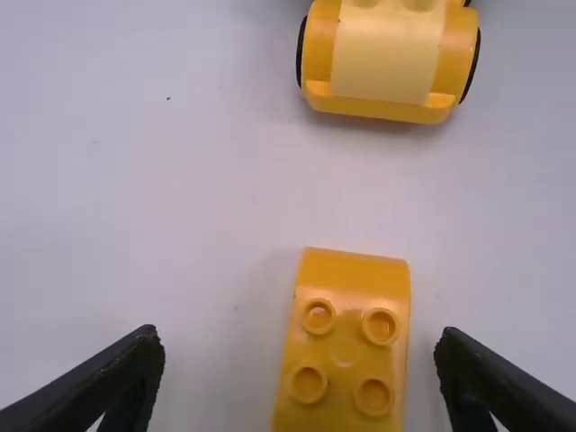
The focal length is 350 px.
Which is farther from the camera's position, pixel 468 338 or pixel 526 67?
pixel 526 67

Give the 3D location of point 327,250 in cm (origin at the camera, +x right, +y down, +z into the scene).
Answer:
(1.0, 1.0, 10.8)

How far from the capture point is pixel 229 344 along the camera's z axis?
115mm

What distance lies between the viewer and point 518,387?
2.44 inches

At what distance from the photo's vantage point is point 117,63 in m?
0.163

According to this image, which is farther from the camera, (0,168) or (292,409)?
(0,168)

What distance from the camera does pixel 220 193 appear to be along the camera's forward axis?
13.4cm

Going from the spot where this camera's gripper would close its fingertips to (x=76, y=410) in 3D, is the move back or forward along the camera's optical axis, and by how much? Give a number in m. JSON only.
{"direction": "back", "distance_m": 0.035}

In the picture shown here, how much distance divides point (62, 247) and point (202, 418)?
82 mm

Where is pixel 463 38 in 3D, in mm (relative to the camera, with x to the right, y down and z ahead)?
(52, -56, 108)

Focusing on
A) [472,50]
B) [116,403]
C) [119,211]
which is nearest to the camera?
[116,403]

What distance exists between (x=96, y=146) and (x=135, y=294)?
0.068 metres

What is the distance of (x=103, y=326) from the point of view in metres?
0.120

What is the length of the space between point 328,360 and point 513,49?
147mm

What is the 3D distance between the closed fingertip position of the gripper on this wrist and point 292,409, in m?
0.015

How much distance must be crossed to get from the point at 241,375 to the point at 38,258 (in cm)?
9.0

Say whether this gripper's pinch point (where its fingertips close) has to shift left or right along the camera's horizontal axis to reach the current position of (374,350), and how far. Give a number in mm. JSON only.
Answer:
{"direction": "right", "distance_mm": 20}

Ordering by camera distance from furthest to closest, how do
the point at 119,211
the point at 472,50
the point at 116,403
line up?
the point at 119,211 > the point at 472,50 > the point at 116,403

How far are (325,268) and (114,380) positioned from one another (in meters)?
0.057

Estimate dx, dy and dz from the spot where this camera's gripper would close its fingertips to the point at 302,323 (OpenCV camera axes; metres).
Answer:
(0.001, -0.007, -0.003)

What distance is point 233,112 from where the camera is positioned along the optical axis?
0.147 m

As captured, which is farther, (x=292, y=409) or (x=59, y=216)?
(x=59, y=216)

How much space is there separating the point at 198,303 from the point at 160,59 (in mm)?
114

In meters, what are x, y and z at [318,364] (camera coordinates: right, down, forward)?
(0.006, 0.036, 0.088)

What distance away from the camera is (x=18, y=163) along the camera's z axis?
0.148 metres

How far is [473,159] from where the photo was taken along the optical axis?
0.130 metres

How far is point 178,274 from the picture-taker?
12.4 cm
